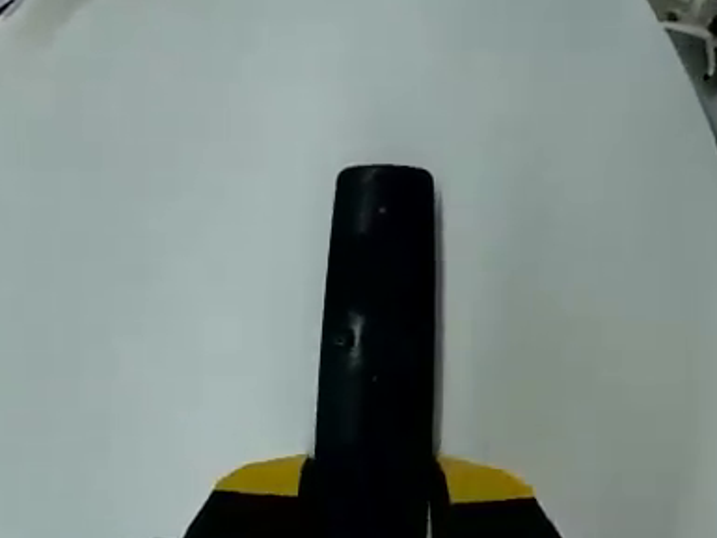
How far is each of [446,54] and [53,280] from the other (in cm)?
23.7

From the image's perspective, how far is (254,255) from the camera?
0.152m

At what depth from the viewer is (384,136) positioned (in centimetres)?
16.7

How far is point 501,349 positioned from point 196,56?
0.227 m

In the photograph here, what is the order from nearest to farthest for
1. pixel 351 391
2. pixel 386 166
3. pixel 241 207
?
pixel 351 391, pixel 386 166, pixel 241 207

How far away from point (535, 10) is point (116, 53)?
0.293m

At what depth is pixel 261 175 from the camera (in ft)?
0.541

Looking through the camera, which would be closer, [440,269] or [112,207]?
[440,269]

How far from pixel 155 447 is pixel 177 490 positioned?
0.062 feet

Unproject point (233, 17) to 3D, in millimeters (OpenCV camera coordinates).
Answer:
(-84, -163, 210)

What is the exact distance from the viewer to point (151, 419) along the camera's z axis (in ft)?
0.437

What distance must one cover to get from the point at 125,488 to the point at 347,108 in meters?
0.196

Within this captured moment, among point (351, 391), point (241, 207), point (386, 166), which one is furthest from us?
point (241, 207)

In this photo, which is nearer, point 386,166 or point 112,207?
point 386,166

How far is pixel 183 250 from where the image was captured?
156mm

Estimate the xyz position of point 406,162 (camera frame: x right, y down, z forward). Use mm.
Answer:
(20, -45, 162)

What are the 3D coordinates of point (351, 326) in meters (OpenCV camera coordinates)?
(-0.002, 0.017, 0.117)

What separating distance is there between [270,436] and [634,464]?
0.141 m

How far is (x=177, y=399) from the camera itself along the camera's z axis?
0.135 metres

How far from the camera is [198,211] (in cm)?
16.2

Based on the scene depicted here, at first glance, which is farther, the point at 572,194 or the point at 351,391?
the point at 572,194

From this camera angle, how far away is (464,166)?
0.159 m

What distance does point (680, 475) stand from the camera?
107 mm
